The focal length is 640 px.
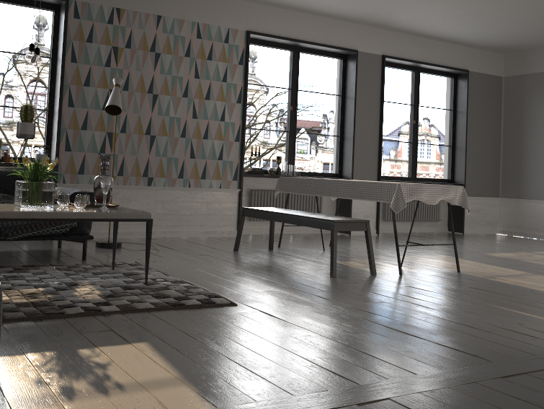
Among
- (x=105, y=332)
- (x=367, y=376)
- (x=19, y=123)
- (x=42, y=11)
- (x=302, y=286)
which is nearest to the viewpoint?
(x=367, y=376)

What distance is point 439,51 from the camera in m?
9.84

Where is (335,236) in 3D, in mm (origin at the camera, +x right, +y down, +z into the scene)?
(519, 255, 5301)

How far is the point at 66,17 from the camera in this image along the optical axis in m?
6.75

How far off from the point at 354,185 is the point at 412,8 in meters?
3.22

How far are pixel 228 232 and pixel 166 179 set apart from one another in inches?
42.3

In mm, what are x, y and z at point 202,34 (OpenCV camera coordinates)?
(-851, -2090, 7671)

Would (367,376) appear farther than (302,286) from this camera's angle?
No

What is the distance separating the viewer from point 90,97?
7.00m

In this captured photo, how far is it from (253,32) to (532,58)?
495 cm

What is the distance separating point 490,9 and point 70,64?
5.15 m

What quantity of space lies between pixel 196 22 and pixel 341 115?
8.63 ft

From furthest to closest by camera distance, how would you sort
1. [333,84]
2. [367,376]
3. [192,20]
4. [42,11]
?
[333,84] → [42,11] → [192,20] → [367,376]

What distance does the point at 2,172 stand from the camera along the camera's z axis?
219 inches

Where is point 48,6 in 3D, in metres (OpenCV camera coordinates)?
(-2.49, -2.19, 6.86)

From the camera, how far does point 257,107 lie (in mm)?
43910

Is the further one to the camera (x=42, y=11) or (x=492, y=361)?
(x=42, y=11)

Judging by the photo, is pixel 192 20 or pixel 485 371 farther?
pixel 192 20

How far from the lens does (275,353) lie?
2990 mm

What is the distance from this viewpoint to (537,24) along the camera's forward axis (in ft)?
28.0

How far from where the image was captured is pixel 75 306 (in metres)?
3.59

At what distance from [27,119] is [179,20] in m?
2.15

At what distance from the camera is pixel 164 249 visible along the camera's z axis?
645 cm
